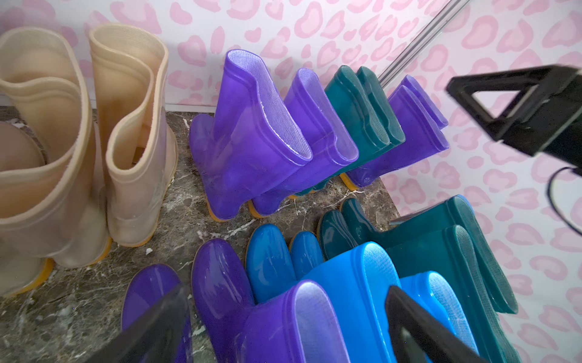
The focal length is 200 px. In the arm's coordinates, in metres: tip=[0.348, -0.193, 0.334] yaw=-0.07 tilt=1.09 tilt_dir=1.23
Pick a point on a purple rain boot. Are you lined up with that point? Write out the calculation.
Purple rain boot: pixel (249, 148)
Going straight down, the gripper lands at: (196, 310)
Error right in the image ≈ 0.000 m
Error up in the image ≈ 0.153 m
Image right, in the arm's axes = (cos(yaw), sin(yaw)) = (cos(-0.07), sin(-0.07)) = (0.998, -0.070)
Image up, in the arm's axes = (-sin(yaw), cos(yaw)) = (0.070, 0.998)
Move = error right × image right + error up × image up = 0.000 × (0.998, -0.070) + 0.153 × (0.070, 0.998) = (0.011, 0.153) m
New position = tip + move = (0.348, -0.193) + (0.011, 0.153) = (0.359, -0.040) m
Distance to move = √(0.011² + 0.153²) = 0.153 m
Lined up (within 0.02 m)? 0.153 ≥ 0.02, so no
